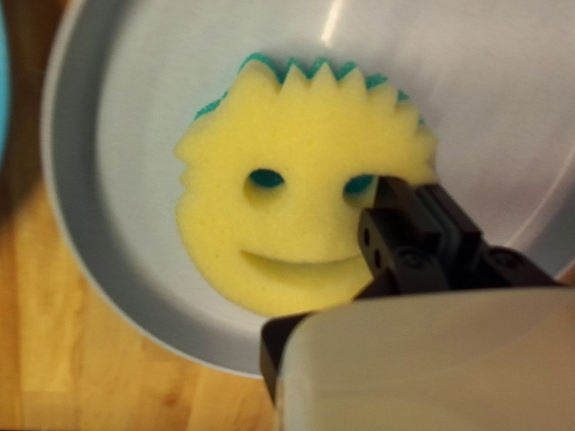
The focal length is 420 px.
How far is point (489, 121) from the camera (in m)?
0.189
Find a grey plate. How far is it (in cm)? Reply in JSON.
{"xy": [504, 68], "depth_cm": 17.8}
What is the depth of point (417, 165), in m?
0.144
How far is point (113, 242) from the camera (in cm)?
19.7
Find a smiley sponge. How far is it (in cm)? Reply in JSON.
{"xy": [288, 147], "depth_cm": 14.1}
